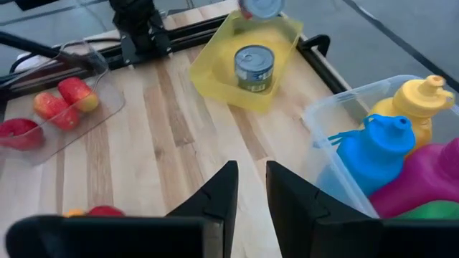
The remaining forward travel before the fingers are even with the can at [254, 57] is 43.0 cm.
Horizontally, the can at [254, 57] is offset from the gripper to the right.
